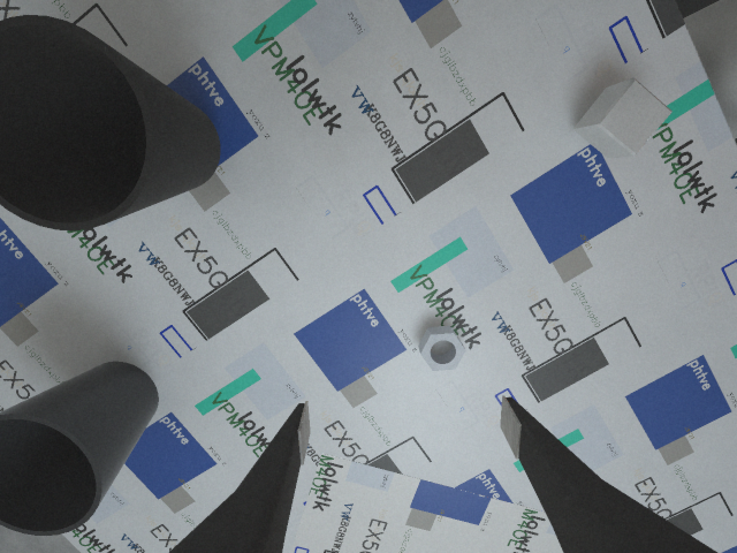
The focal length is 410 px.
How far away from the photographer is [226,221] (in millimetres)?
259

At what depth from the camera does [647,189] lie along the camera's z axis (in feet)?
0.826

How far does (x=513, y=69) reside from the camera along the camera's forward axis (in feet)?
0.773

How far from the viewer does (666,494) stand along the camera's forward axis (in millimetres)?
307

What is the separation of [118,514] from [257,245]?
244 mm

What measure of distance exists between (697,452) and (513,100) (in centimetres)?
28.5

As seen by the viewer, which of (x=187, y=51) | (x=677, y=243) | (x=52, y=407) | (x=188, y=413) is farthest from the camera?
(x=188, y=413)

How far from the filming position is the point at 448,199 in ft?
0.834

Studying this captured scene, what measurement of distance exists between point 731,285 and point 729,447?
0.125m

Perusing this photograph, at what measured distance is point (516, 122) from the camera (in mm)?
243

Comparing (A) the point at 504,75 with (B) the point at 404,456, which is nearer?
(A) the point at 504,75

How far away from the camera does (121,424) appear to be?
239mm

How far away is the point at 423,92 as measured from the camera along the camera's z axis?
239mm

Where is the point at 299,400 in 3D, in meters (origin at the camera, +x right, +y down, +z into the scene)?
(-0.049, 0.088, 0.290)

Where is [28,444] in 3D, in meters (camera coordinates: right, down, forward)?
(-0.205, 0.101, 0.246)

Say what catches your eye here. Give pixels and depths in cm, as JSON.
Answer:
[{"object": "nut", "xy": [443, 358], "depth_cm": 27.4}, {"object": "cup", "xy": [90, 129], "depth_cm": 21.0}, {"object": "block", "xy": [622, 119], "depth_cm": 21.5}]

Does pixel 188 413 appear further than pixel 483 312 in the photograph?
Yes

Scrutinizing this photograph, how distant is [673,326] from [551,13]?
0.698 feet
